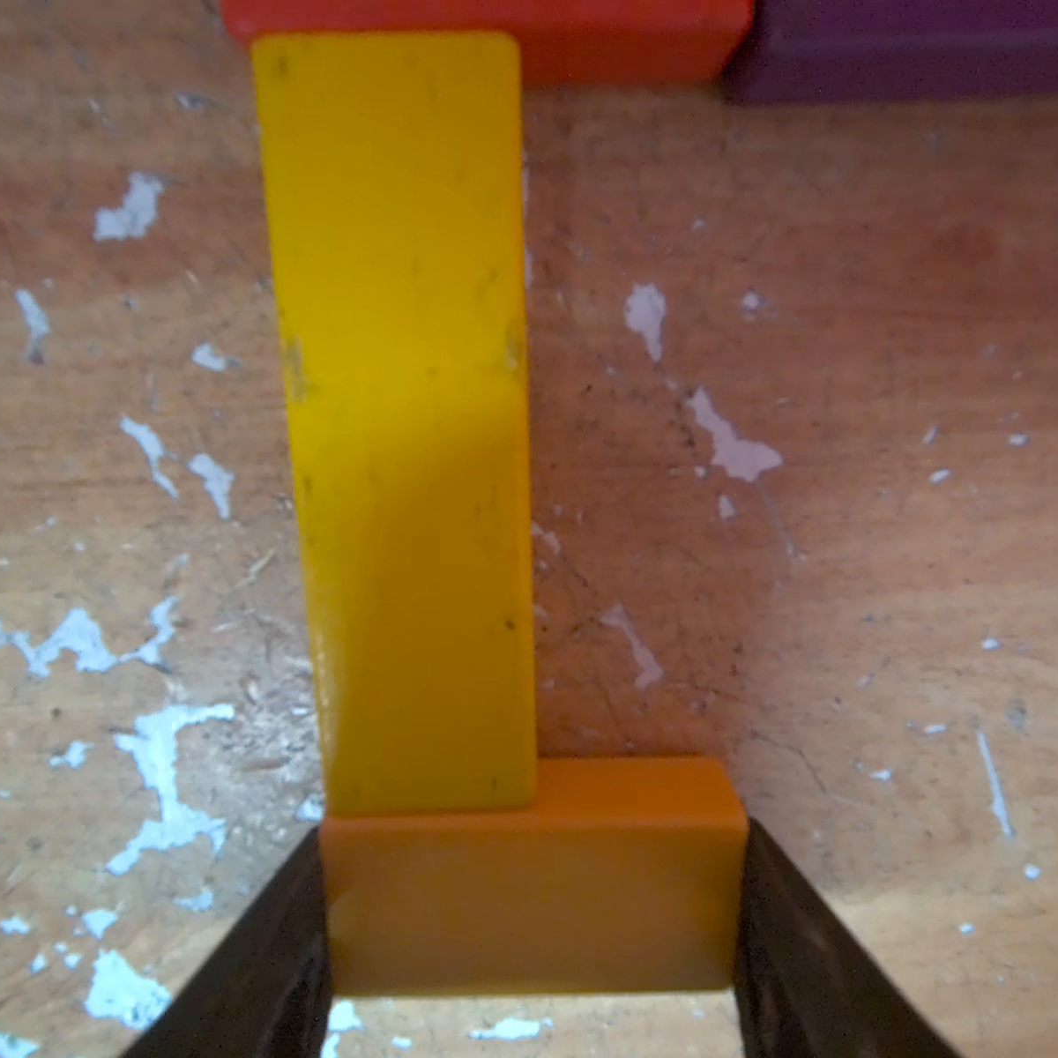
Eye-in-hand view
<question>Scanning the photo bottom row first and moving up, which gets encountered earlier, the long yellow bar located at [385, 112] or the orange rectangular block located at [584, 890]?</question>
<answer>The orange rectangular block.</answer>
<question>For someone standing across from the camera and looking straight back at it, is the long yellow bar to the right or left of the purple block located at [826, 49]?</question>
<answer>Right.</answer>
<question>Looking from the camera, should the label 'the purple block located at [826, 49] is on the right of the long yellow bar' be rejected?</question>
<answer>No.</answer>
